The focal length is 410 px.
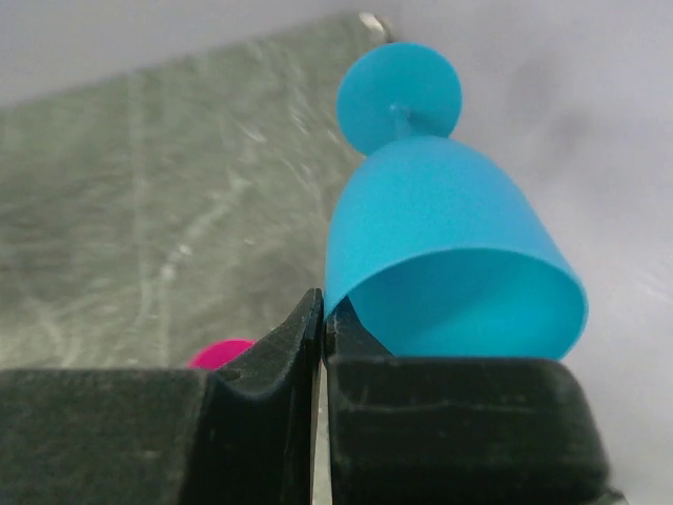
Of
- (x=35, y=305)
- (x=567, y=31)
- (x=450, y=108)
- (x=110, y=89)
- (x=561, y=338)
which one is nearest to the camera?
(x=561, y=338)

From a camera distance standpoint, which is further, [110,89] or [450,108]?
[110,89]

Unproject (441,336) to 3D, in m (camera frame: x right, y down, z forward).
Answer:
(0.039, 0.035, 0.166)

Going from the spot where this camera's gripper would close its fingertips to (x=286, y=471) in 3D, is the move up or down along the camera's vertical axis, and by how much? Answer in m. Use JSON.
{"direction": "down", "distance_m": 0.017}

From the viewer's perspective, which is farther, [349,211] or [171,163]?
[171,163]

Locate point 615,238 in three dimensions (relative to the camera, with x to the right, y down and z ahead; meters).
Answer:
(0.243, -0.010, 0.367)

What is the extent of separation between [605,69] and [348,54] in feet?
1.188

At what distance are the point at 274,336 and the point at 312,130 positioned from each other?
49.4cm

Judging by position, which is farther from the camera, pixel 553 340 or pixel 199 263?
pixel 199 263

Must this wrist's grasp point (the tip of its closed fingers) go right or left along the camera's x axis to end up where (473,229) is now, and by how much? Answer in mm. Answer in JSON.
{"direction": "right", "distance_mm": 37}

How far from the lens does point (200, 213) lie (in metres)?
0.518

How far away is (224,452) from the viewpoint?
0.115ft

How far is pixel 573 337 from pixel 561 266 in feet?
0.132

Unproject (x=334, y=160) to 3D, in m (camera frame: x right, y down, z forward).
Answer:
(-0.013, -0.119, 0.554)

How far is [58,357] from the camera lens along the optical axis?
1.529ft

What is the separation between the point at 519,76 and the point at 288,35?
1.099ft

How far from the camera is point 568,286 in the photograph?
136 mm

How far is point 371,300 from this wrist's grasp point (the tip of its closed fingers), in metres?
0.023

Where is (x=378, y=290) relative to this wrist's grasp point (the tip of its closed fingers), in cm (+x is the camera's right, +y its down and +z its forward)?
(1.7, 0.0, 2.0)

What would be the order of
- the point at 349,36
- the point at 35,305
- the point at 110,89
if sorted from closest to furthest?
the point at 35,305 < the point at 110,89 < the point at 349,36

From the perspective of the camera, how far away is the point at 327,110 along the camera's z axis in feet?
1.863

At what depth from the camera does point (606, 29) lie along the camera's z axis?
309mm

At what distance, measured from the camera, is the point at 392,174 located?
0.452ft

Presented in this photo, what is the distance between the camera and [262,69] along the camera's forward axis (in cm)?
56.8

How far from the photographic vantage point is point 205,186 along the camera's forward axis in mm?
526

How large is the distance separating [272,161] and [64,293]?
294mm

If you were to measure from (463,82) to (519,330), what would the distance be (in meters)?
0.428
